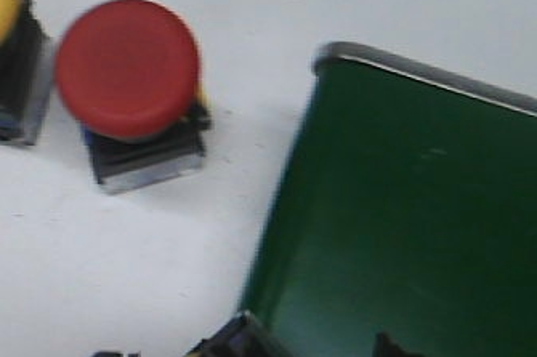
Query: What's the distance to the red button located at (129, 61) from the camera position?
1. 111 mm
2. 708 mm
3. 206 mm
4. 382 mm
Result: 3
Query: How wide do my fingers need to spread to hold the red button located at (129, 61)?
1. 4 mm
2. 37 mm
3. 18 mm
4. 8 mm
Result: 2
